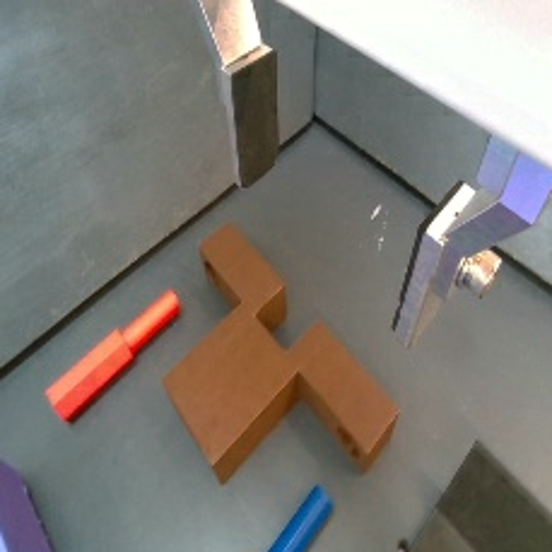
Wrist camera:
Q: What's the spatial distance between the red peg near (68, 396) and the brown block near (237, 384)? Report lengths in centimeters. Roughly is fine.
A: 12
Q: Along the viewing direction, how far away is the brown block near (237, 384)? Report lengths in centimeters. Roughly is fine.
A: 25
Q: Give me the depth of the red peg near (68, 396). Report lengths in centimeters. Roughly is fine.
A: 26
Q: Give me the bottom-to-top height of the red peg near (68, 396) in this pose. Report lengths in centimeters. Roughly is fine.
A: 2
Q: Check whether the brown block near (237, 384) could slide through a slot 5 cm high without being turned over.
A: yes
